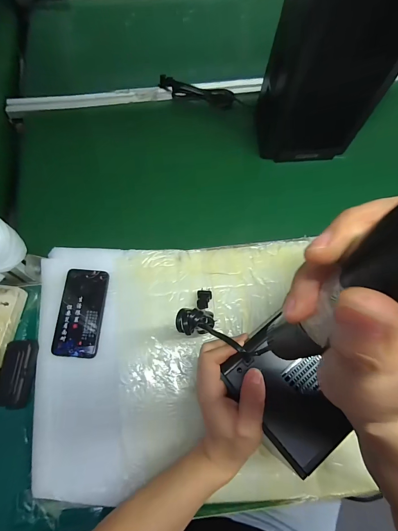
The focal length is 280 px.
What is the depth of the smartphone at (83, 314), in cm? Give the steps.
Opposite edges: (87, 269), (72, 357)
Physical size across the line of sight: about 15.5 cm
Size in pixels = sqrt((87 - 72)^2 + (357 - 269)^2) = 89 px
Depth = focal length * physical size / size in pixels = 280 * 15.5 / 89 = 48.8 cm
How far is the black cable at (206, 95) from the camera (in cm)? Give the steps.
Opposite edges: (158, 84), (243, 103)
Physical size across the line of sight: about 20.5 cm
Size in pixels = sqrt((243 - 158)^2 + (103 - 84)^2) = 87 px
Depth = focal length * physical size / size in pixels = 280 * 20.5 / 87 = 66.0 cm
